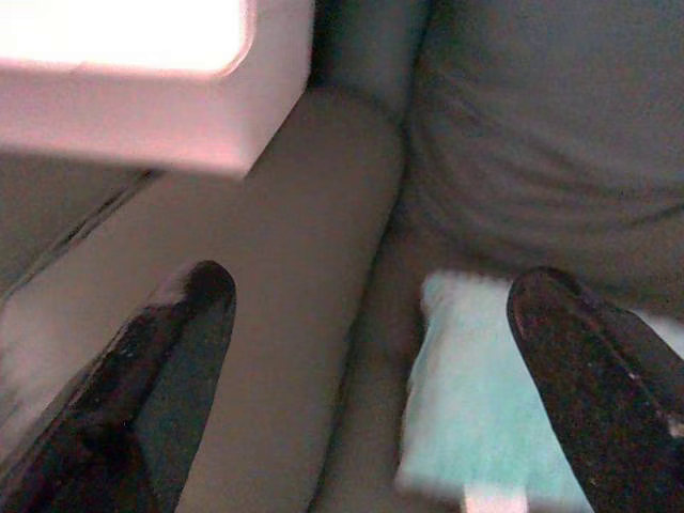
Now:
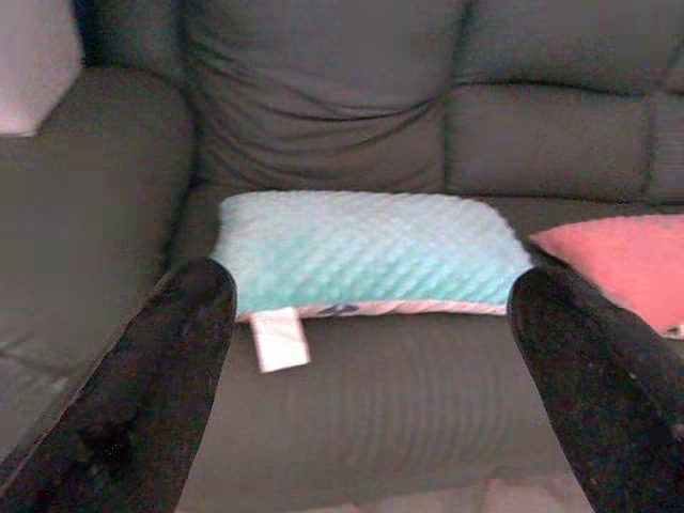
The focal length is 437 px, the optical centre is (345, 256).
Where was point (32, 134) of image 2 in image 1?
[247, 173]
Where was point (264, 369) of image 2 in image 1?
out of view
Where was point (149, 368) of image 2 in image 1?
on the gripper
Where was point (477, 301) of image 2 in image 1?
out of view
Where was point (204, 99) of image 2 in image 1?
[424, 138]
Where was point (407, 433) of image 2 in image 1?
out of view
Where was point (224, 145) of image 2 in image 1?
[434, 196]
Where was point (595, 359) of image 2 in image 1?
on the gripper
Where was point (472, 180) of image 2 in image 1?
out of view
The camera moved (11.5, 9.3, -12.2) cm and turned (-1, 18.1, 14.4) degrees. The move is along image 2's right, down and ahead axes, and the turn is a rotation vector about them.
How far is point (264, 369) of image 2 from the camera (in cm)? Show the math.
Same point in image 1: out of view, so can't triangulate
Depth by eye ≈ 45.7 cm
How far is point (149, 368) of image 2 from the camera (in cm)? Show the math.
Same point in image 1: it moves with the camera, so can't triangulate
Depth by eye ≈ 6.3 cm
